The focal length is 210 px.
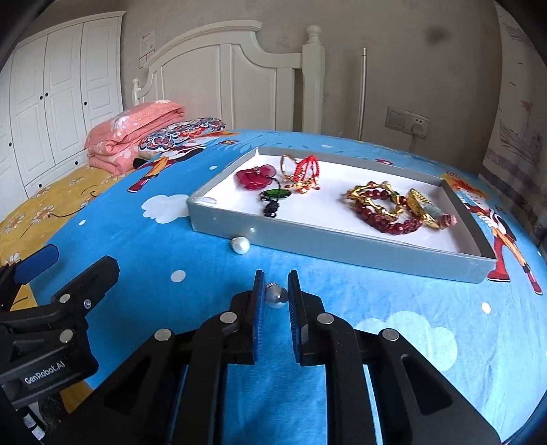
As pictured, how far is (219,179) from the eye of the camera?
221 millimetres

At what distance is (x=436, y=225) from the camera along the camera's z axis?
0.597 feet

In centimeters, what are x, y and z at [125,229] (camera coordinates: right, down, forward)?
(-16.9, 0.3, 19.7)

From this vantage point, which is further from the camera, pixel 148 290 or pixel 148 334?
pixel 148 290

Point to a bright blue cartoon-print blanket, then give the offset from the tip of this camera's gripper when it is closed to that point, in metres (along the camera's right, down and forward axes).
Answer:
(393, 308), offset (0.083, 0.021, -0.005)

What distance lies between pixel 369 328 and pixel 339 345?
0.236 feet

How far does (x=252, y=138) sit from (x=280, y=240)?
35.2 centimetres

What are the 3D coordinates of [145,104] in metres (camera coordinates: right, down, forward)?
(-0.753, -0.709, 0.906)

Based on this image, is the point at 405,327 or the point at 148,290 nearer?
the point at 405,327

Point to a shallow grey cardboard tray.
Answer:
(342, 245)

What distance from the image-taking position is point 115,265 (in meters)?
0.101

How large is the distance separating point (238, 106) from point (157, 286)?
981 millimetres

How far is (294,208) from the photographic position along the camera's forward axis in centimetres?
22.0

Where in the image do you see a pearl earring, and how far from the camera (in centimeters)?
(276, 296), 11.2 centimeters

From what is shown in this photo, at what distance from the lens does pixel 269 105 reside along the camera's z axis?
2.691 ft

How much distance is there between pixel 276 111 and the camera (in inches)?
32.40

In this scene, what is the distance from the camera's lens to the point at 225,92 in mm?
876

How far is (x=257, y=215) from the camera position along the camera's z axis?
0.516 feet

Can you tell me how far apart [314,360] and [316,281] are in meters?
0.087

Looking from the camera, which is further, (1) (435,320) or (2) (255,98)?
(2) (255,98)
